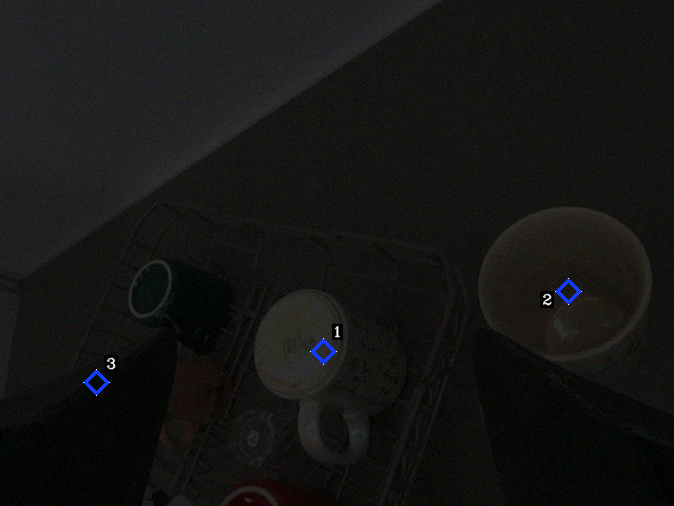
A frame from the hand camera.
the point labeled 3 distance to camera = 9.8 centimetres
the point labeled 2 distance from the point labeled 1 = 19.6 centimetres
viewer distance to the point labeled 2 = 38.4 centimetres
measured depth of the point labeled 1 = 36.3 centimetres
